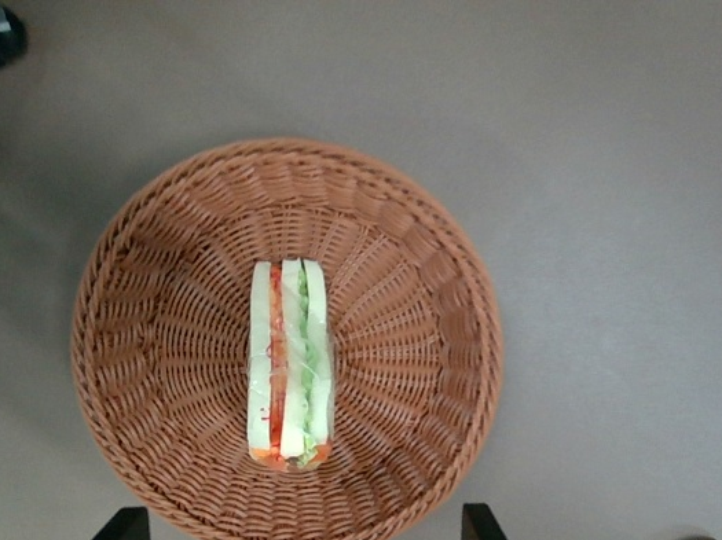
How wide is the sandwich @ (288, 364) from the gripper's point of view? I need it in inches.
roughly 2.0 inches
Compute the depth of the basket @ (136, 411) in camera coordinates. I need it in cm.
About 39.1 centimetres.
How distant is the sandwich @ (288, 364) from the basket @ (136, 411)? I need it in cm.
I get 14.7 centimetres.
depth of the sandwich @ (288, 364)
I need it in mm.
Roughly 319 millimetres.
